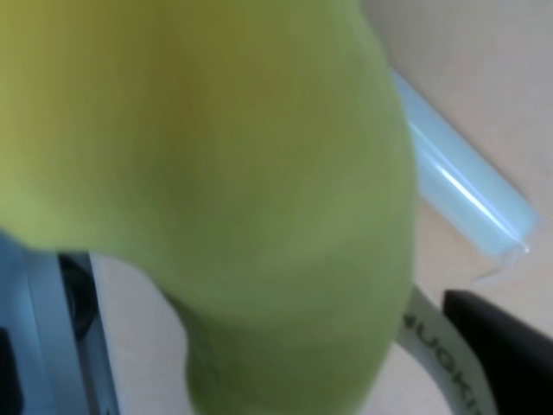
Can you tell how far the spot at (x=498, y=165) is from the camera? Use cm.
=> 41.2 cm
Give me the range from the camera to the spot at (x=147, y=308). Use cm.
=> 38.0 cm
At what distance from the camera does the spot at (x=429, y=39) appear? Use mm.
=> 413 mm
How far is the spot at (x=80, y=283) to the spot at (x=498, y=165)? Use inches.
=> 16.1 in
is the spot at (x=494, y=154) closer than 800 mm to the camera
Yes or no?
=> yes
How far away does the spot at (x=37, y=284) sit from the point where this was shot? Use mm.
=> 512 mm
